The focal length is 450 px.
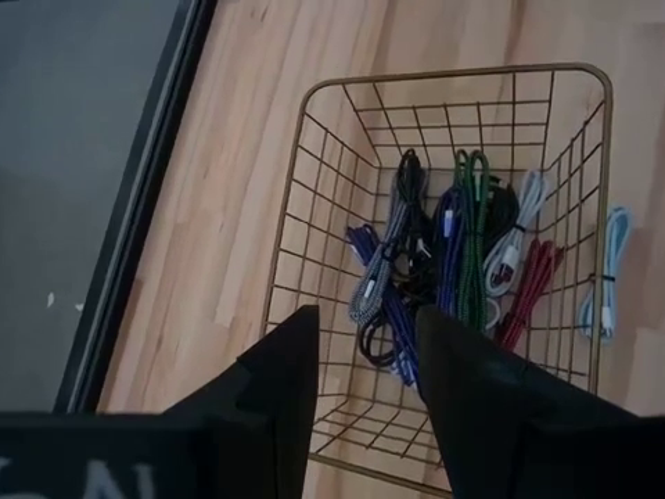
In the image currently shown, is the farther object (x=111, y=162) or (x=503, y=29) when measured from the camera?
(x=111, y=162)

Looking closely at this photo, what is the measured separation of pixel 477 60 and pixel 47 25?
2516 mm

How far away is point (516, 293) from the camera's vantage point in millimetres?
388

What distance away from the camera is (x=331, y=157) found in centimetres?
48.9

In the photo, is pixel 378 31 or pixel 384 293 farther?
pixel 378 31

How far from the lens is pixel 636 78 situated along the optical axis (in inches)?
15.47

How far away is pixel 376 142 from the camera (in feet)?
1.556

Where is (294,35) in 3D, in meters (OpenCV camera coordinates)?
(-0.046, -0.261, 0.547)

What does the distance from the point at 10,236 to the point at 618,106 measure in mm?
2311

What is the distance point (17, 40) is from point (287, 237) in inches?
102.07

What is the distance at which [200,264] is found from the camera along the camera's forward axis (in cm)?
52.3

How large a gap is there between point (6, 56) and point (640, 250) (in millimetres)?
2891

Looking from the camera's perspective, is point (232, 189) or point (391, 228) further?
point (232, 189)

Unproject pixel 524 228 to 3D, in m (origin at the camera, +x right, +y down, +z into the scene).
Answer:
(0.169, -0.019, 0.393)

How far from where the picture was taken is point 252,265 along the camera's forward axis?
49.6 centimetres

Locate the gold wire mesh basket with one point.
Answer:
[304,250]

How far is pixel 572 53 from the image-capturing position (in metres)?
0.418

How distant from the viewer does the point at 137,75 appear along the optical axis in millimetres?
1876
